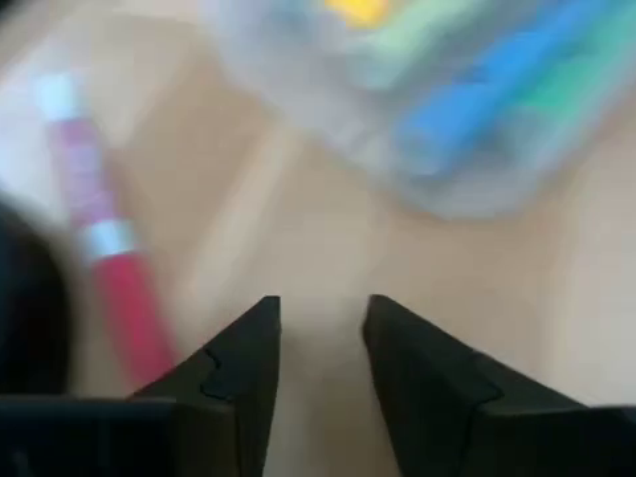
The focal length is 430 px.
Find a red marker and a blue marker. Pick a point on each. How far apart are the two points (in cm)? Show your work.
Red marker: pixel (106, 237), depth ≈ 12.1 cm
Blue marker: pixel (445, 125), depth ≈ 12.2 cm
Difference across the image ≈ 10.1 cm
Depth difference = 12.2 - 12.1 = 0.1 cm
Distance = √(difference across the image² + depth difference²) = √(10.1² + 0.1²) = 10.1 cm
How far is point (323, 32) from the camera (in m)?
0.147
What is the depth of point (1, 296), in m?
0.099
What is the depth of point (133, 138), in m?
0.141
